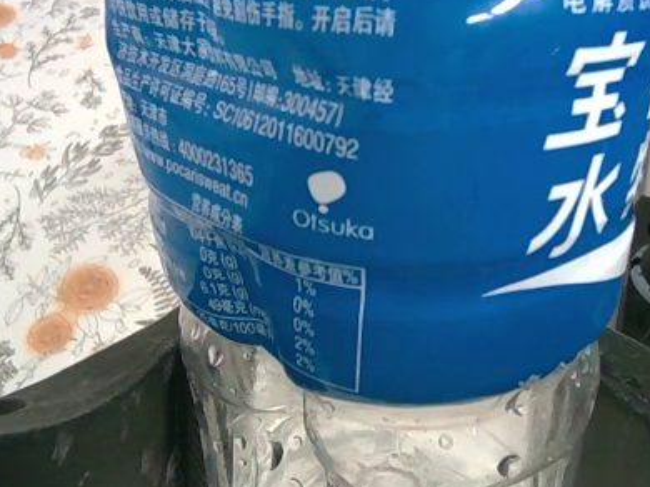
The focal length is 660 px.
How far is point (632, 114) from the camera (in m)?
0.067
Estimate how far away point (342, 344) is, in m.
0.068
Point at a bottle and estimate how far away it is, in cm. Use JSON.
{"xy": [389, 19], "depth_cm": 5.5}
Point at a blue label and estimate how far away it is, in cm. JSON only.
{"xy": [392, 129], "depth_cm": 5.8}
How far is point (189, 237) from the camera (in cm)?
7.1
